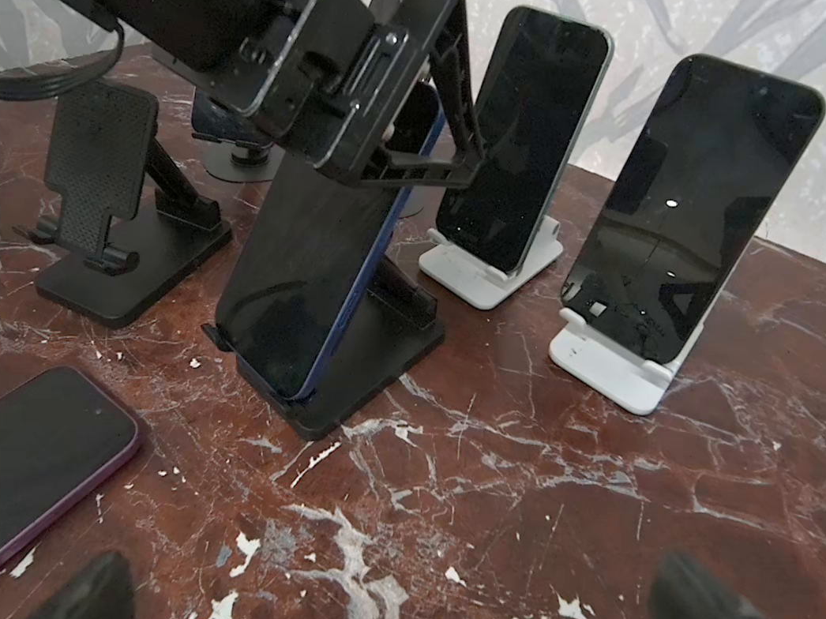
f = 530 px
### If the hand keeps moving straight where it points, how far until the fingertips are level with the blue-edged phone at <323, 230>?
approximately 16.6 cm

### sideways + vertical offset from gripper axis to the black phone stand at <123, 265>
15.5 cm left and 4.6 cm down

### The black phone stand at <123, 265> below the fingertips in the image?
no

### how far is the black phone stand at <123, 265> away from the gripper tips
approximately 26.7 cm

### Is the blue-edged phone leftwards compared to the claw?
yes

